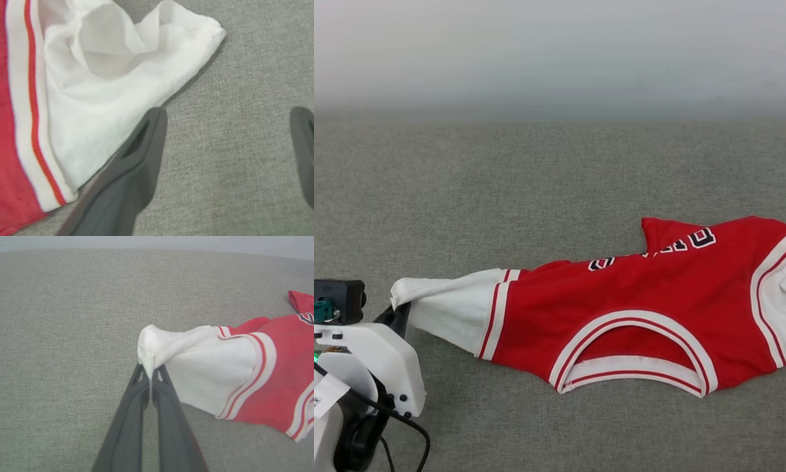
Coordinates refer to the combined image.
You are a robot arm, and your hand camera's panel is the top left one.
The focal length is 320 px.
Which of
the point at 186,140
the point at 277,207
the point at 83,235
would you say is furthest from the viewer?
the point at 186,140

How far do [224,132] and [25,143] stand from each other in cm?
10.0

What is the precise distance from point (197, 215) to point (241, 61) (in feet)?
0.29

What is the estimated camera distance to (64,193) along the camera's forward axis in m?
0.17

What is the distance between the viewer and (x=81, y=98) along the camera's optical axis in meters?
0.18

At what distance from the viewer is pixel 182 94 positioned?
181 mm

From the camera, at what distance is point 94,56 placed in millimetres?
169

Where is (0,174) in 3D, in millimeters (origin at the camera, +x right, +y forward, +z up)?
(-77, 176, -28)

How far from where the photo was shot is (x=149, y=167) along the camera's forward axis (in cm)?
8.9

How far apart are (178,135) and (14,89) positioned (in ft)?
0.28

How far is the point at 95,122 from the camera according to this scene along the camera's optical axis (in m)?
0.17

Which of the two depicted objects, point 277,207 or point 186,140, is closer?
point 277,207

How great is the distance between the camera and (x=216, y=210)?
0.504ft

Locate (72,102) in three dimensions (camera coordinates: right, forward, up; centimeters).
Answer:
(-4.4, 17.8, 0.9)

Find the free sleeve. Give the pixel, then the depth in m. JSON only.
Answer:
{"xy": [107, 57], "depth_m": 0.172}

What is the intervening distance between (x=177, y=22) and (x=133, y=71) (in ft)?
0.14

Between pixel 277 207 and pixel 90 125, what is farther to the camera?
pixel 90 125

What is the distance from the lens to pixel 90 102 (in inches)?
6.97
